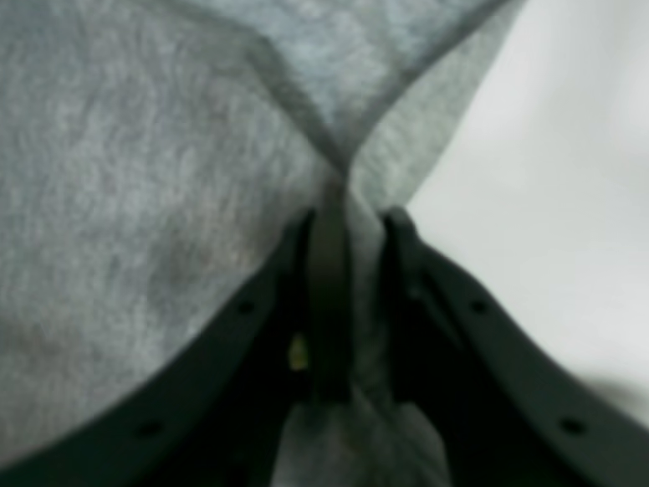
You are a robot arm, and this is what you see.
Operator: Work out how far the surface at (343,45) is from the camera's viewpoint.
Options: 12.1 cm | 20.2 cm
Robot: 12.1 cm
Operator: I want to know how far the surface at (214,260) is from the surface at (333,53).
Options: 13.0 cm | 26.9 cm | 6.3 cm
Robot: 6.3 cm
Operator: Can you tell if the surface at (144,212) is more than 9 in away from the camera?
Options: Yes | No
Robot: No
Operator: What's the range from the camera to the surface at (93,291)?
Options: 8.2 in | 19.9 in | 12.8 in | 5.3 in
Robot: 5.3 in
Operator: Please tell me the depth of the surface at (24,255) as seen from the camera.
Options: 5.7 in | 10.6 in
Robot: 5.7 in
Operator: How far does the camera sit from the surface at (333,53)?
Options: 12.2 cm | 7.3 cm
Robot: 12.2 cm
